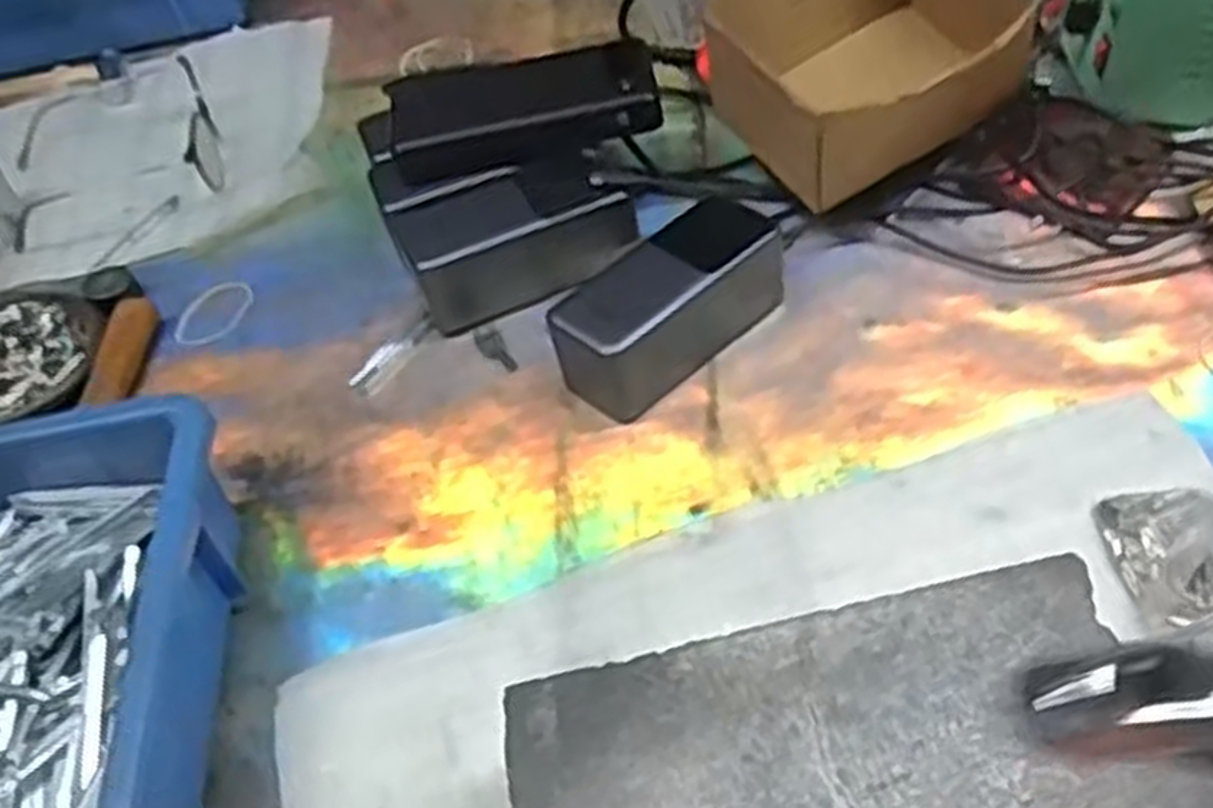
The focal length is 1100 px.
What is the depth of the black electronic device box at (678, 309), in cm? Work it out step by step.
Opposite edges: (566, 386), (774, 222)
Physical size ≈ 14.0 cm
Apparent size = sqrt((774 - 566)^2 + (386 - 222)^2) = 265 px
Depth = focal length * physical size / apparent size = 1100 * 14.0 / 265 = 58.1 cm
